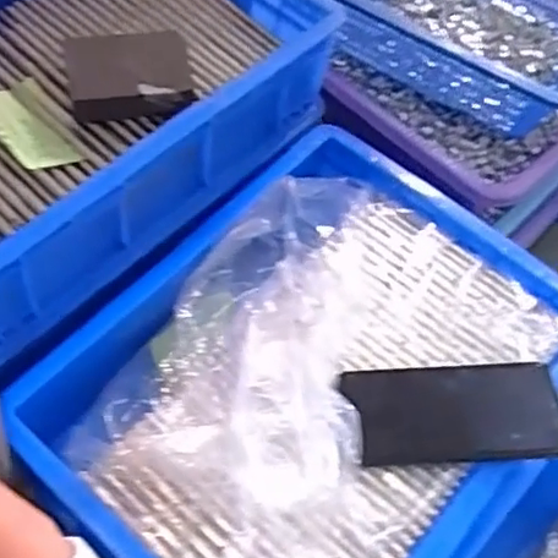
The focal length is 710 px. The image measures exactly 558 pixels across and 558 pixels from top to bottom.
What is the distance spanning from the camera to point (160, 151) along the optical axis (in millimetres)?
505

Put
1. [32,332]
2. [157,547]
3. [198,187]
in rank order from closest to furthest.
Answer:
[157,547]
[32,332]
[198,187]

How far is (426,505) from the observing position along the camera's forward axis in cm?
51.2

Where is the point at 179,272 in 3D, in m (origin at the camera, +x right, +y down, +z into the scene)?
(-0.084, -0.005, 0.581)

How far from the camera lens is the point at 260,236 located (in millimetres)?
614

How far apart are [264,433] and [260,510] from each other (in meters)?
0.051

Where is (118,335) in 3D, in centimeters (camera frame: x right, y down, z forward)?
(-12.8, 4.5, 55.0)

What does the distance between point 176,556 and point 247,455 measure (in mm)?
82

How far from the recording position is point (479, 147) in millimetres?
767

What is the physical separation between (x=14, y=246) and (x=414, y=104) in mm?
478

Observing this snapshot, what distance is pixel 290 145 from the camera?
0.667 m

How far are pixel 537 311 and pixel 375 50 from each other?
318mm

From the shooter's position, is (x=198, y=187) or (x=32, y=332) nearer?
(x=32, y=332)

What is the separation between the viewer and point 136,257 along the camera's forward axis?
0.593 metres

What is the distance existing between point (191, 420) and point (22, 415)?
125 mm

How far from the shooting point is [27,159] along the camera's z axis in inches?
20.80

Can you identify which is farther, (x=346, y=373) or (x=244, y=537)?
(x=346, y=373)

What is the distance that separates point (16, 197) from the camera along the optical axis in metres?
0.509

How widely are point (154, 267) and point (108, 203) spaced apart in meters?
0.075

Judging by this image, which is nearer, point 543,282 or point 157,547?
point 157,547

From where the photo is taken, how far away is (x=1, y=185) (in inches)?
20.13

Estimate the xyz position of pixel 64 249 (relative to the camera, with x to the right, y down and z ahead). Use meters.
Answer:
(-0.155, -0.021, 0.498)

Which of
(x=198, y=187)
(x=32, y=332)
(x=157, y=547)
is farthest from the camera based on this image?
(x=198, y=187)
